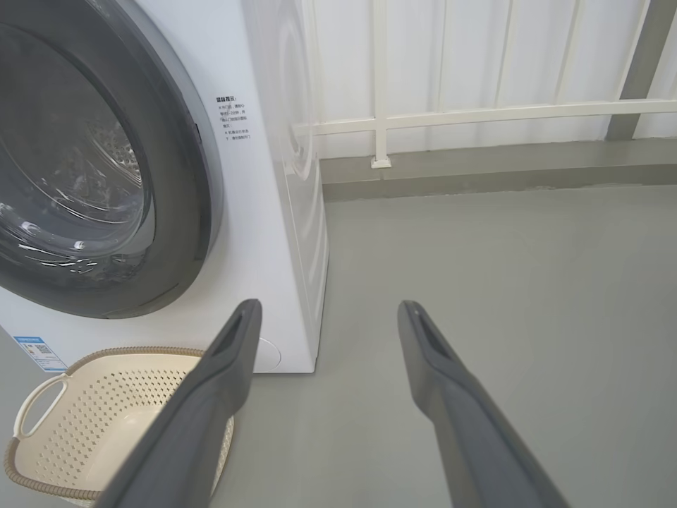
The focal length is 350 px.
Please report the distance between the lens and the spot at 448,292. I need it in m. 0.841 m.
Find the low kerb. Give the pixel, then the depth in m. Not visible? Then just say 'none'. 539,176, 1.229 m
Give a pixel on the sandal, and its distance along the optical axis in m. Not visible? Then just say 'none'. none
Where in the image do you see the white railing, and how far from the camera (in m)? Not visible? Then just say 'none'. 503,112, 1.257 m
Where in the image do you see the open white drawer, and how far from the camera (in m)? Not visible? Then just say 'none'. none
